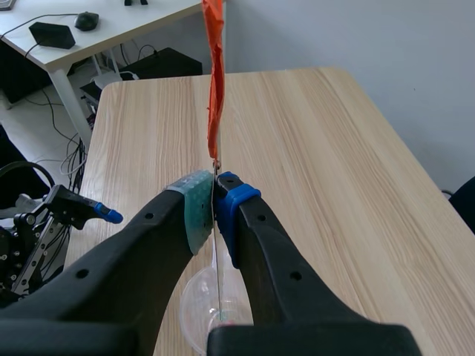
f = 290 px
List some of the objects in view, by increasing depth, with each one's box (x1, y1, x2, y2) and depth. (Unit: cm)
- clear plastic cup: [180, 250, 253, 355], 36.0 cm
- small black box: [29, 22, 76, 49], 74.8 cm
- black computer mouse: [74, 12, 99, 31], 82.6 cm

